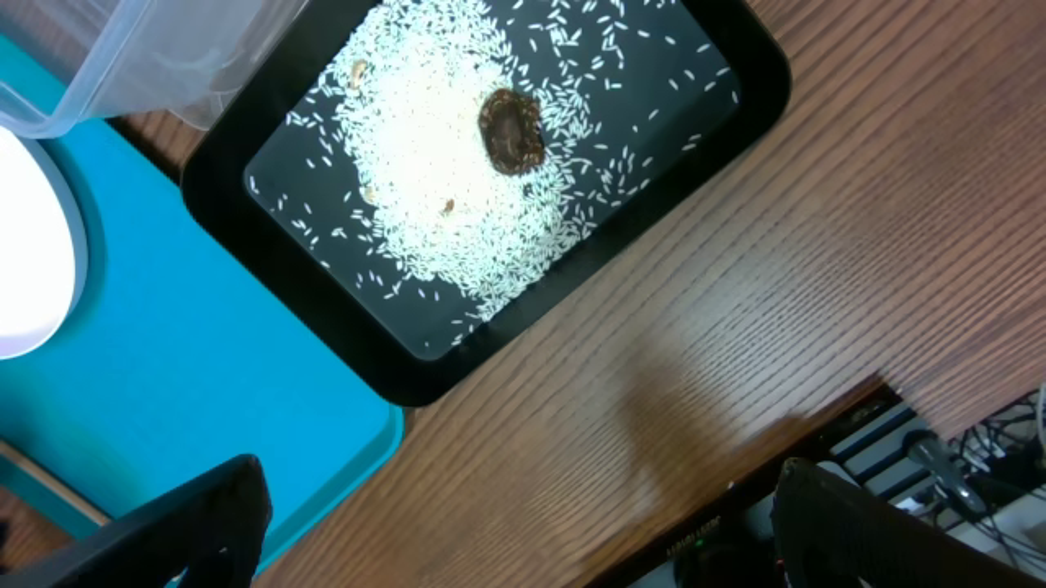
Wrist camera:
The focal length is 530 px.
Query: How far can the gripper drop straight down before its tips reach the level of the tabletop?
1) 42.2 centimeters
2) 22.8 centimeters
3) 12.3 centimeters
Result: 2) 22.8 centimeters
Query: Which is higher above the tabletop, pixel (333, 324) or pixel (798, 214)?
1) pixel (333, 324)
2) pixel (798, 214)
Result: 1) pixel (333, 324)
